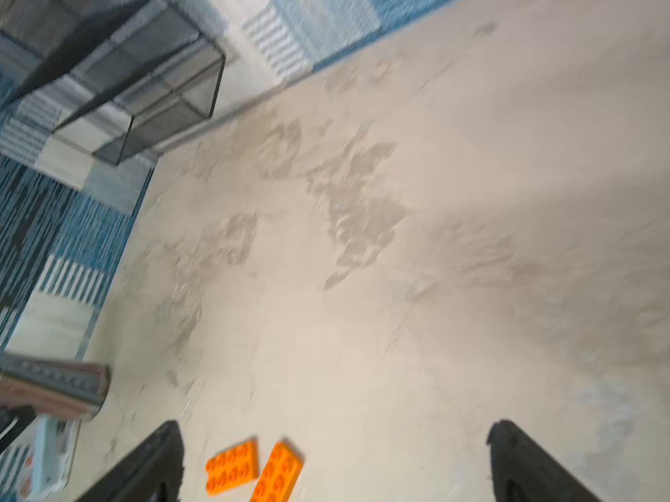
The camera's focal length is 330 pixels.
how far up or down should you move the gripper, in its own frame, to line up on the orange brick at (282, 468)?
Down: 20.8 cm.
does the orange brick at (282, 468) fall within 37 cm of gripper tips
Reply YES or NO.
YES.
